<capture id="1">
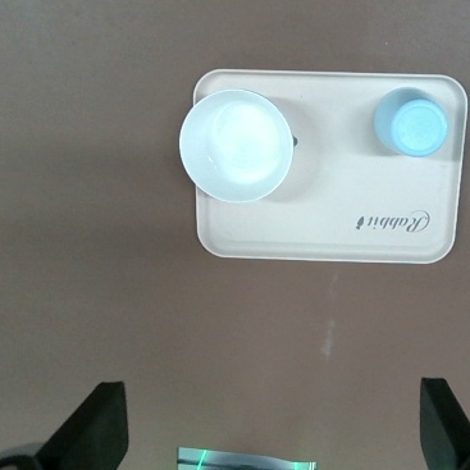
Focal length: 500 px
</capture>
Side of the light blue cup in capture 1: right.
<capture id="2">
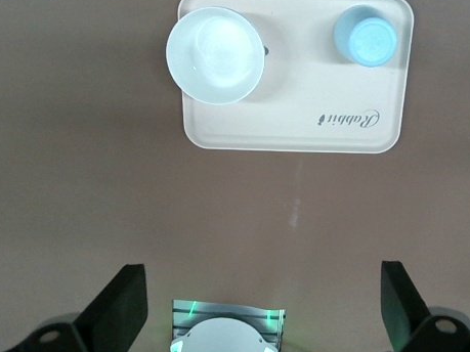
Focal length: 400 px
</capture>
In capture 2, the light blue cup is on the right.
